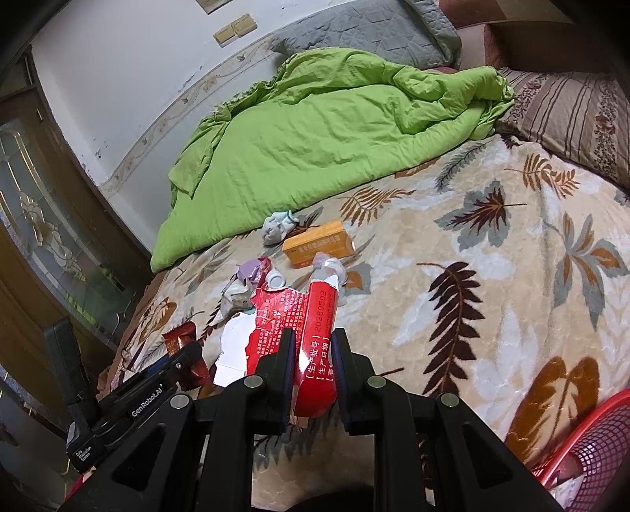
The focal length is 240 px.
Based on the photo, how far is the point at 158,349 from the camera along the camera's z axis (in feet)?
1.421

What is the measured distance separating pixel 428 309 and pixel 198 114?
107.6cm

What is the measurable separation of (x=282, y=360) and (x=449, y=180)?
443 mm

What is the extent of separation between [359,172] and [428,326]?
0.404 meters

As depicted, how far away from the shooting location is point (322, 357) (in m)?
0.113

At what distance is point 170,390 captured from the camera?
150mm

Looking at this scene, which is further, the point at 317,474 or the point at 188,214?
the point at 188,214

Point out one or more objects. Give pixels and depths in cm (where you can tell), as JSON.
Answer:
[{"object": "red mesh basket", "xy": [591, 445]}, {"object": "striped pillow", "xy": [571, 118]}, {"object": "wooden door", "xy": [39, 236]}, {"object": "torn red bag", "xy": [315, 339], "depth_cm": 12.0}]

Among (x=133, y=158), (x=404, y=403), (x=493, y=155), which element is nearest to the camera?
(x=404, y=403)

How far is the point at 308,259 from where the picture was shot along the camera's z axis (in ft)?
1.247

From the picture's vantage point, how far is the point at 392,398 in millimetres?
65

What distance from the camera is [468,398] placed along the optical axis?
0.470ft

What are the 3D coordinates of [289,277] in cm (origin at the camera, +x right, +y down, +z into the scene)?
(-3.4, 0.9, 39.3)

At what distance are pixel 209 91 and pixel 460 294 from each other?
42.37 inches

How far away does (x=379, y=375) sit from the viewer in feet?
0.658

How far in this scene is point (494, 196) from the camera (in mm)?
283

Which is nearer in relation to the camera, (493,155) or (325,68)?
(493,155)

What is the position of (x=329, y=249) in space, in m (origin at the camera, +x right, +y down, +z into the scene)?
(0.027, -0.034, 0.359)
